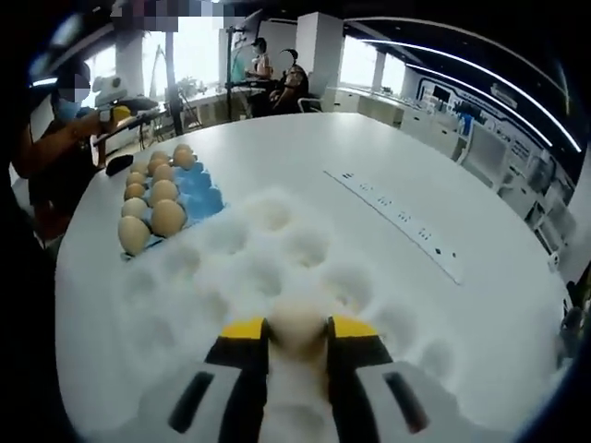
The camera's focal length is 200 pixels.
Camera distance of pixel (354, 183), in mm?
317
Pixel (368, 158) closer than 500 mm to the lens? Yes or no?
yes
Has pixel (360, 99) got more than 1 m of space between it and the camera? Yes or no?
yes
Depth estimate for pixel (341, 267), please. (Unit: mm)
159
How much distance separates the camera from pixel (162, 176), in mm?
217
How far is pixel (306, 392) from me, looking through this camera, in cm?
8.7
